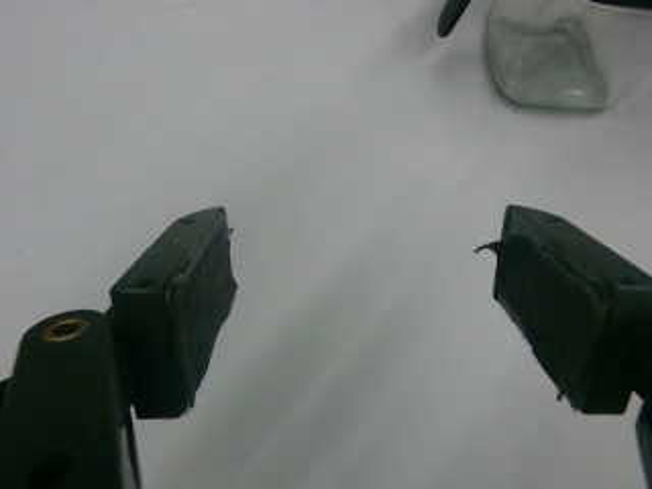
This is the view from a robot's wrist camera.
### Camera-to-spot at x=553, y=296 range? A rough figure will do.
0.08 meters

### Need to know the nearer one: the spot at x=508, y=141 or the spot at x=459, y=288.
the spot at x=459, y=288

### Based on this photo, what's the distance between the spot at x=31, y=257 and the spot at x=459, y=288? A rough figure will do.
0.18 meters

